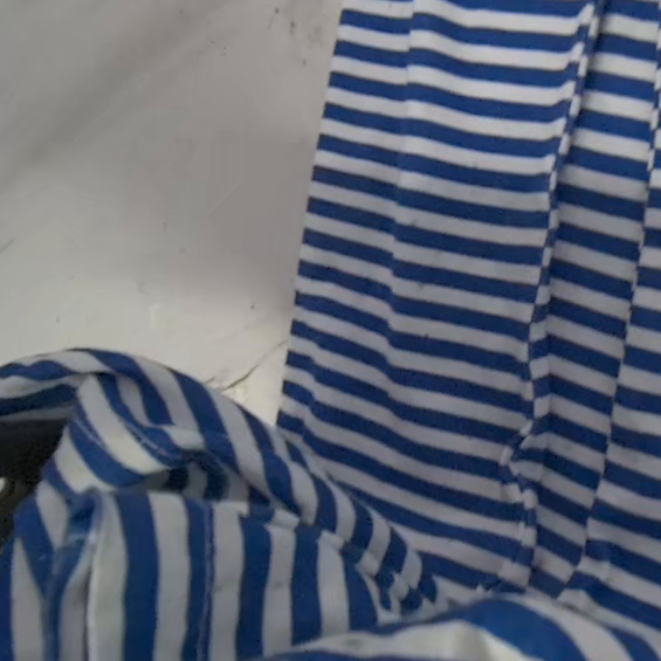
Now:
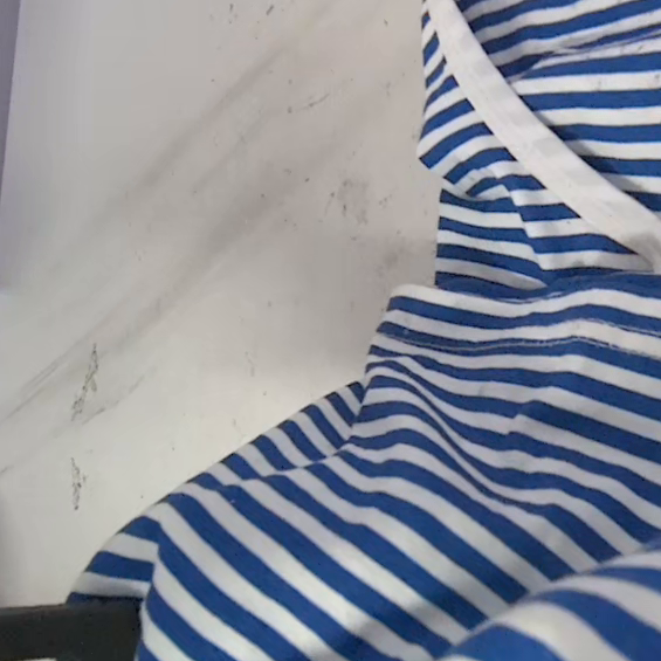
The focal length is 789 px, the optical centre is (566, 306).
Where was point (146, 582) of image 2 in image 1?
[62, 409]
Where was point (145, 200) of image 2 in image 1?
[20, 21]
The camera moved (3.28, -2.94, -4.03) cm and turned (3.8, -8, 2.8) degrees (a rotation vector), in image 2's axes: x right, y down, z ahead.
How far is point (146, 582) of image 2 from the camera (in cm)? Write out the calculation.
Same point in image 1: (62, 409)
Lens distortion: small, but non-square pixels can throw off triangulation
Estimated depth ≈ 18.9 cm
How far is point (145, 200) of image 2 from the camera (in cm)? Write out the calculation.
Same point in image 1: (20, 21)
Lens distortion: small, but non-square pixels can throw off triangulation
Estimated depth ≈ 43.1 cm
